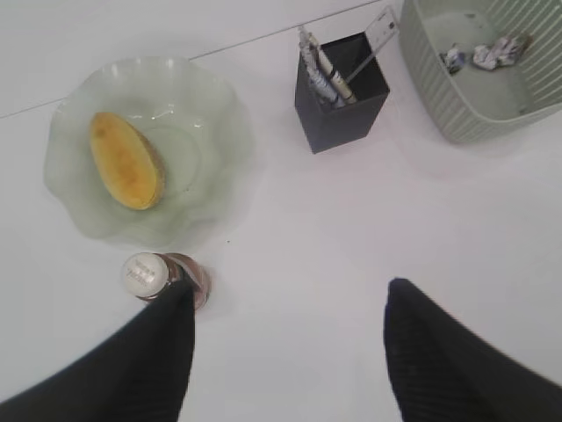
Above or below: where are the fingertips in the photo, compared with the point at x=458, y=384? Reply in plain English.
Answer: The fingertips appear above the point at x=458, y=384 in the photo.
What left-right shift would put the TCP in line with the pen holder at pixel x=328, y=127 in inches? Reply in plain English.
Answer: Compared with the fingertips, the pen holder sits off to the side by 1.8 in to the right.
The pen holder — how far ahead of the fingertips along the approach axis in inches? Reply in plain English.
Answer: Ignoring sideways offset, the pen holder is ahead of the fingertips along the approach axis by 13.9 in.
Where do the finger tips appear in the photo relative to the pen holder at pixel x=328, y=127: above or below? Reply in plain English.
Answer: In the photo, the finger tips are below the pen holder at pixel x=328, y=127.
